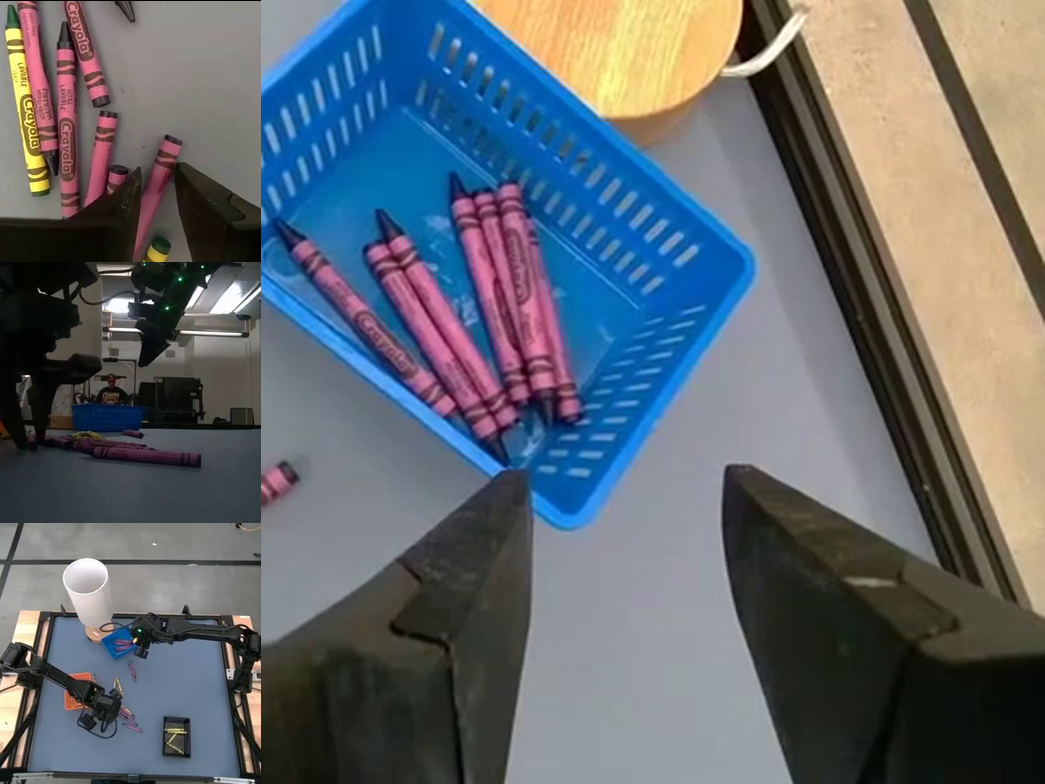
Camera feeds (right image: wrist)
Question: I'm wondering how far the spot at pixel (851, 683) is from the blue tray at (658, 229). I need it in inches. Leave out the unit.
Answer: 8

Question: How far is the blue tray at (658, 229) from me, looking through this camera (inches)? Leave out the unit.
Answer: 10

Question: I'd like the distance from the camera to the spot at pixel (928, 371). I need it in inches. Leave out the unit.
Answer: 13

Question: What distance is the spot at pixel (1037, 410) from the camera at (inches)? Leave out the unit.
Answer: 60

Question: Report the depth value at the spot at pixel (750, 82). I need it in inches. Leave out the unit.
Answer: 13

Question: Can you tell if the spot at pixel (756, 678) is more than 8.5 inches away from the camera? (Y/N)
Answer: Y

Question: The spot at pixel (756, 678) and the spot at pixel (1037, 410): distance (inches)? Leave out the unit.
Answer: 57

